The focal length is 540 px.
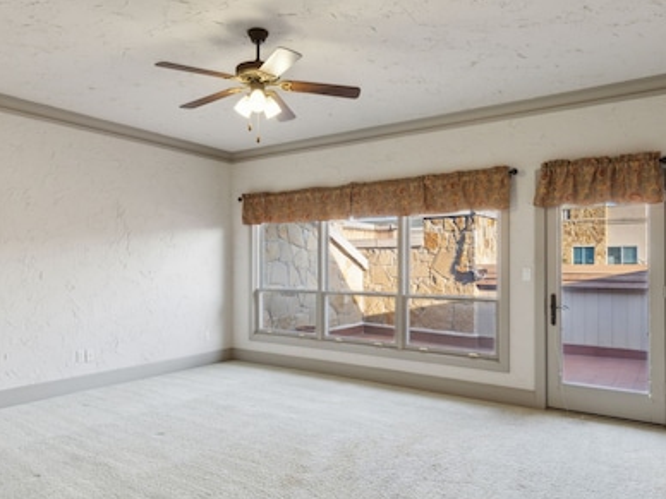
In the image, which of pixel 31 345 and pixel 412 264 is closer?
pixel 31 345

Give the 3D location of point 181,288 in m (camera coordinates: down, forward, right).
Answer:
(0.45, 6.08, -1.74)

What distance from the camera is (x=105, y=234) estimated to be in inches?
210

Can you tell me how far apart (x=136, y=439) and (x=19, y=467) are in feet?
2.42

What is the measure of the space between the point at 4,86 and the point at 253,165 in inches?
113

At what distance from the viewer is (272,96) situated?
3.42 meters

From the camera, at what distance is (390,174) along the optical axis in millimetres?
5557

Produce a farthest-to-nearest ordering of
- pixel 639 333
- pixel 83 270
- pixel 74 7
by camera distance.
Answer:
pixel 83 270, pixel 639 333, pixel 74 7

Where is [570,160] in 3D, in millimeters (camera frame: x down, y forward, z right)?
(-744, 4514, 1975)

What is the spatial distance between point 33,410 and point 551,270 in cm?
454

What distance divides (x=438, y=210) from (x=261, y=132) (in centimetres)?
205

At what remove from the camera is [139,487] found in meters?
3.00

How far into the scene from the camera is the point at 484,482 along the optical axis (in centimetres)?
310

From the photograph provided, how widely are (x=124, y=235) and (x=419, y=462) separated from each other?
3.75 m

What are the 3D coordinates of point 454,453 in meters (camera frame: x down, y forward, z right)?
(1.35, 3.55, 0.80)

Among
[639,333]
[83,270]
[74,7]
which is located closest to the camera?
[74,7]

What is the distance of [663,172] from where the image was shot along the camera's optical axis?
13.5ft

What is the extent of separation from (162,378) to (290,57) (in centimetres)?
392

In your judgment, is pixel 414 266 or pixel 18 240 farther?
pixel 414 266

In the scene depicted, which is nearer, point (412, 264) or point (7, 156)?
point (7, 156)

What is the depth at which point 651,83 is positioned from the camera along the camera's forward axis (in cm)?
412

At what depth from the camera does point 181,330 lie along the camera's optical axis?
239 inches

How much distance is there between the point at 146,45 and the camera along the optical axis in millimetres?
3498
